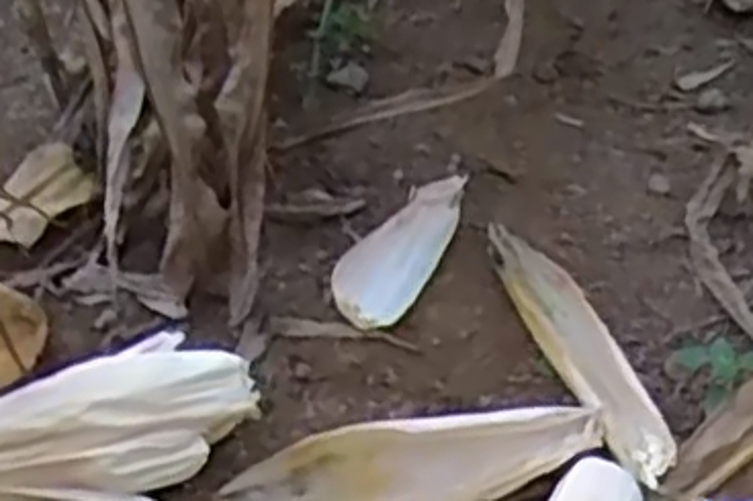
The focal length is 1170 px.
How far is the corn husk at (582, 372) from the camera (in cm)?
94.0
